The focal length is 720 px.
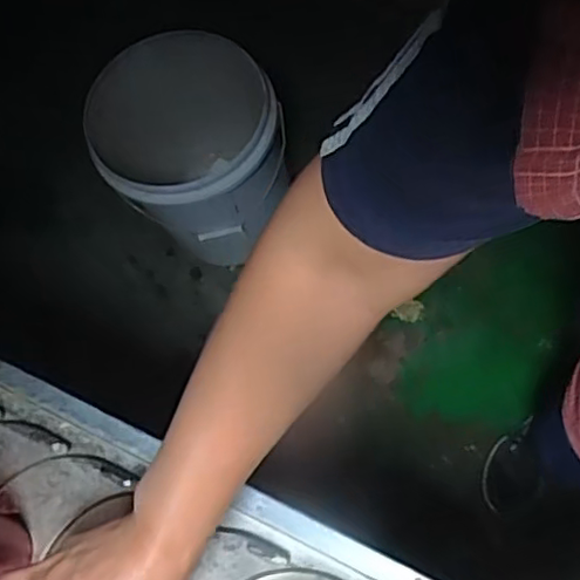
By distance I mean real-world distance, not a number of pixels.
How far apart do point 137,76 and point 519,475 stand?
0.97 metres

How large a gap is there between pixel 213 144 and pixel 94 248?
1.061 ft

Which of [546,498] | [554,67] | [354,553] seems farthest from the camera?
[546,498]

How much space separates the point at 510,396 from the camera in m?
1.35

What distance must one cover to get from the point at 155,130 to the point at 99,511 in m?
0.92

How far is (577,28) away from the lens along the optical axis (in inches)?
7.84

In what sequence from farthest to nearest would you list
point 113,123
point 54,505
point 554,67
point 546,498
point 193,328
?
point 193,328
point 113,123
point 546,498
point 54,505
point 554,67

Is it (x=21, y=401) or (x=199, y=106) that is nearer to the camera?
(x=21, y=401)

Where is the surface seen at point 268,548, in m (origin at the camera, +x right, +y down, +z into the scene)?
(-0.016, 0.222, 0.626)

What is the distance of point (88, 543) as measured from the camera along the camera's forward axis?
1.542 ft

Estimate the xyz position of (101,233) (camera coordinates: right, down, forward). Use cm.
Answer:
(-37.7, -11.5, 153.1)

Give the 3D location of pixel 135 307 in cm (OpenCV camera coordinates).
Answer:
(-30.5, 3.5, 150.5)

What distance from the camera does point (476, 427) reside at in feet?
4.43

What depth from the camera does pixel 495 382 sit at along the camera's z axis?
1.33 meters

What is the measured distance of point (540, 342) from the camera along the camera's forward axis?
130.8 cm

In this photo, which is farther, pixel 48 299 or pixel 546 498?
pixel 48 299

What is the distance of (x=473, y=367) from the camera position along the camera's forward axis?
4.300 ft

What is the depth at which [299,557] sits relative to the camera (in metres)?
0.62

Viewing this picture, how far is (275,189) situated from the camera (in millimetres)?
1303

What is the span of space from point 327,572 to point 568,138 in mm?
489

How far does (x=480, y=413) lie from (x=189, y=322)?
0.62m

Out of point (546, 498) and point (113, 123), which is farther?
point (113, 123)

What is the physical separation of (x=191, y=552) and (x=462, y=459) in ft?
3.00
